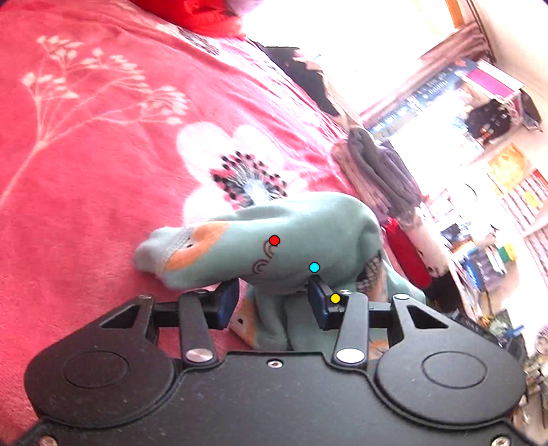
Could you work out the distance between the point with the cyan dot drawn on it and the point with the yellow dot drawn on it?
Approximately 0.023 meters

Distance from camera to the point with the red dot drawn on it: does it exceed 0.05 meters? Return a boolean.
True

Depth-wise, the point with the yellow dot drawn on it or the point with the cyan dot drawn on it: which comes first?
The point with the yellow dot drawn on it

